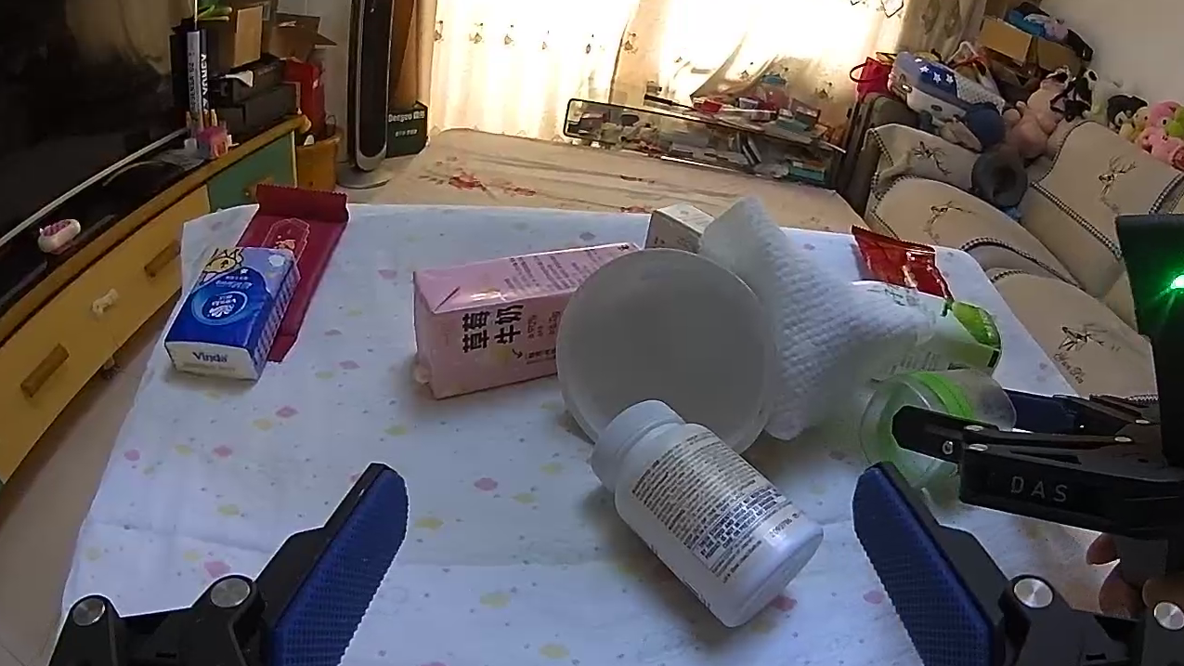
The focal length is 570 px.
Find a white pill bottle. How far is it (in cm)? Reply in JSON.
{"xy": [704, 511], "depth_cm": 17.5}
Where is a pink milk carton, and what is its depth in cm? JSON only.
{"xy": [490, 320], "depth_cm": 24.4}
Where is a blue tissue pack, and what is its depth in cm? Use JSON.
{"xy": [235, 311], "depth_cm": 23.1}
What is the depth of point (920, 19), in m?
2.315
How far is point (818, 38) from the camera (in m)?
2.448
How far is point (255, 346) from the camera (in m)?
0.232
